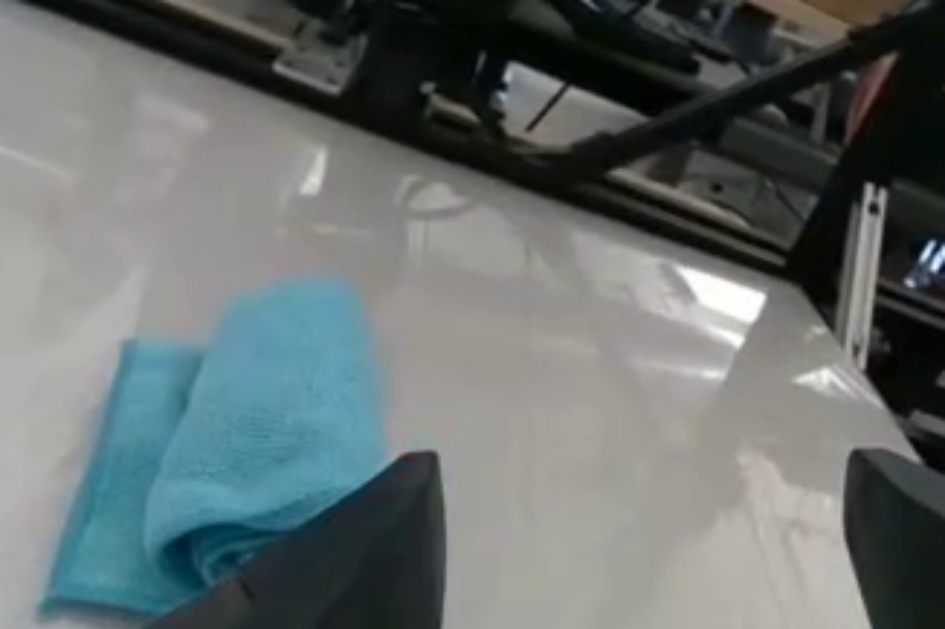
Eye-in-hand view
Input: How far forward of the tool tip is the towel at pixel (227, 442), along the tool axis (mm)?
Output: 155
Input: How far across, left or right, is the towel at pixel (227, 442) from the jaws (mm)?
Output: 108 to the left
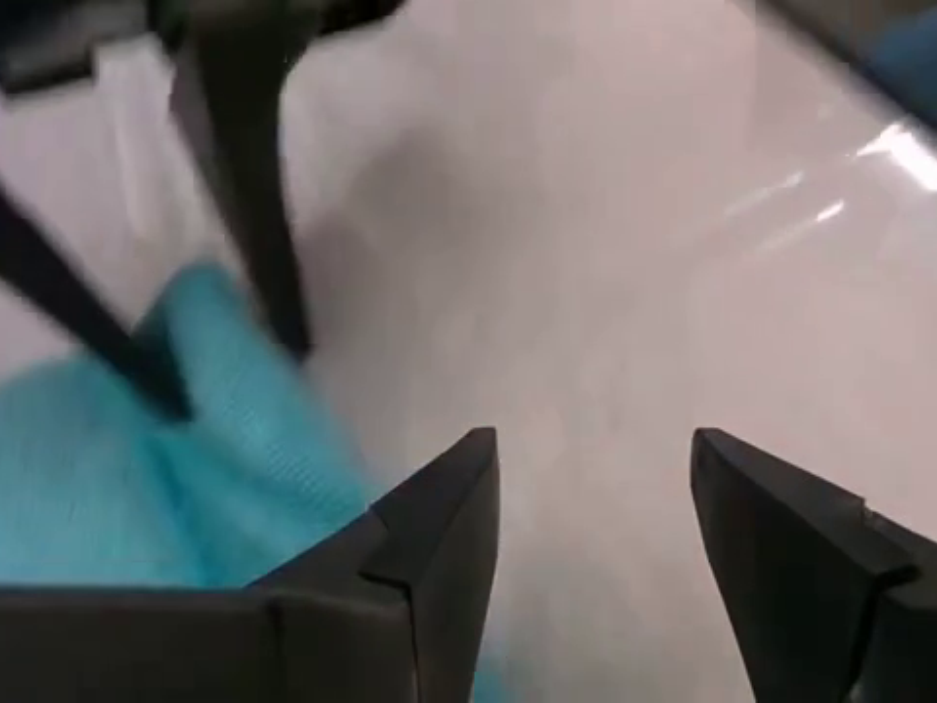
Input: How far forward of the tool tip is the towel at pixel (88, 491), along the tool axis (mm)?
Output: 34
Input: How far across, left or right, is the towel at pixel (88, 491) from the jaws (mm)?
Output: 120 to the left
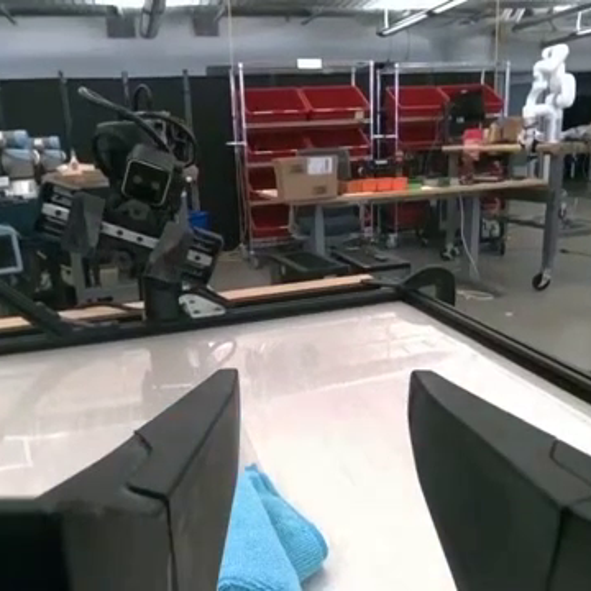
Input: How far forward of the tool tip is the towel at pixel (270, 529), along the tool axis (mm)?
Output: 148
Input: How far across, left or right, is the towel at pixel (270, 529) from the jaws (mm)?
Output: 13 to the left
